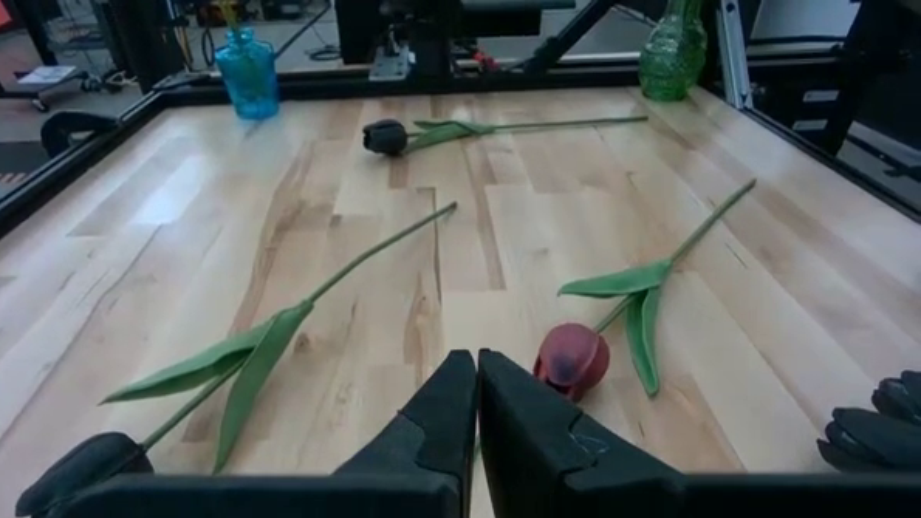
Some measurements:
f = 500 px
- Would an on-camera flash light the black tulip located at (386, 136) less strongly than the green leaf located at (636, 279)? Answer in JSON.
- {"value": "yes"}
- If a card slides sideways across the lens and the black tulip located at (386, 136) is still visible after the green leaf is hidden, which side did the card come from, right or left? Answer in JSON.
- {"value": "right"}
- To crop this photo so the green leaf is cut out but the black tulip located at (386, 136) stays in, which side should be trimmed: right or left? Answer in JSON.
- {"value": "right"}
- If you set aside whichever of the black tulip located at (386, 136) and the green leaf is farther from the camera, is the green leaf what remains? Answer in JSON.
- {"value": "yes"}
